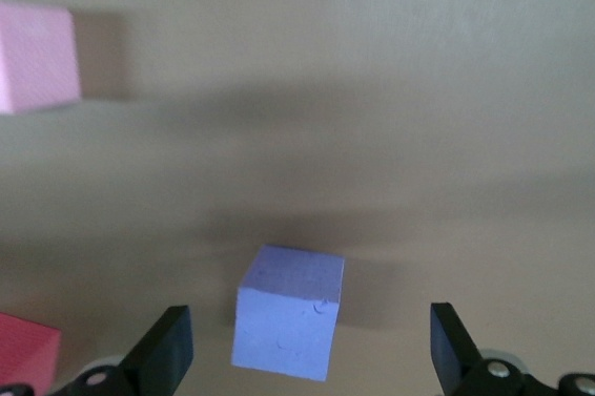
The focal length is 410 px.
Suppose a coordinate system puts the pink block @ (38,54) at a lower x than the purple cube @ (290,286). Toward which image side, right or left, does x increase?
right
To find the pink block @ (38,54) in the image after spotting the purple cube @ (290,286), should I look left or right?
left
